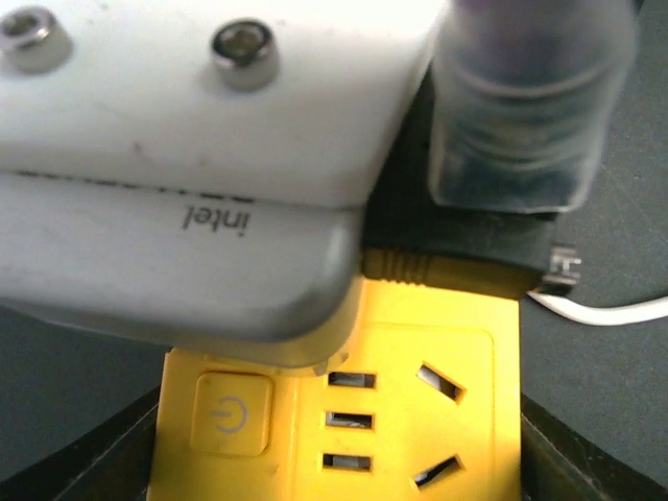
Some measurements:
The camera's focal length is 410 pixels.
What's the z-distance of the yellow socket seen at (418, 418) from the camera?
0.07 m
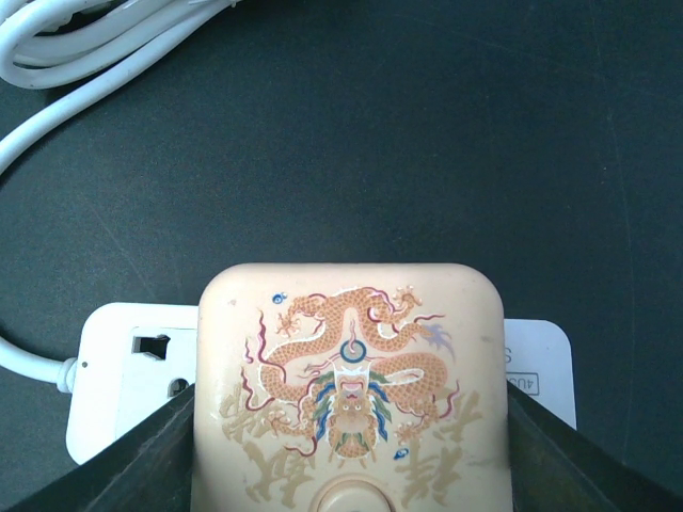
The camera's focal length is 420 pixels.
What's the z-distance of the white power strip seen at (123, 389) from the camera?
0.13 m
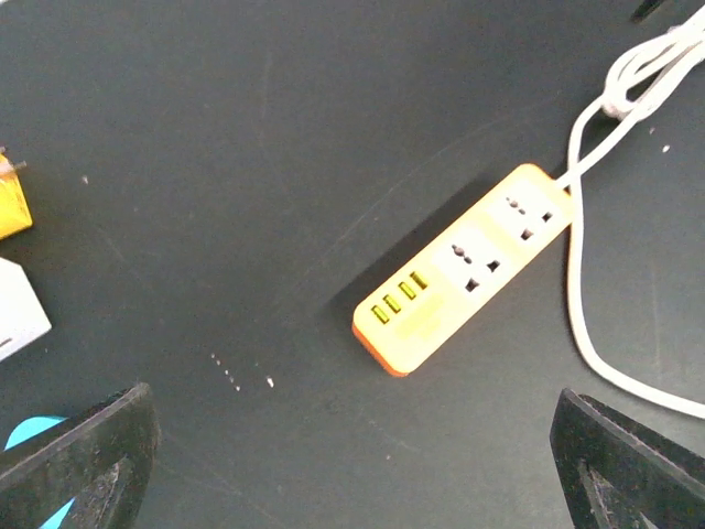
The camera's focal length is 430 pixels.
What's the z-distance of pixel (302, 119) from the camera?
0.33 m
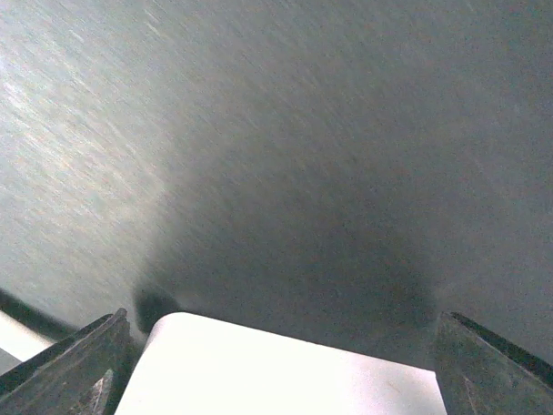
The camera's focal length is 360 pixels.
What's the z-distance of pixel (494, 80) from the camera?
0.08 m
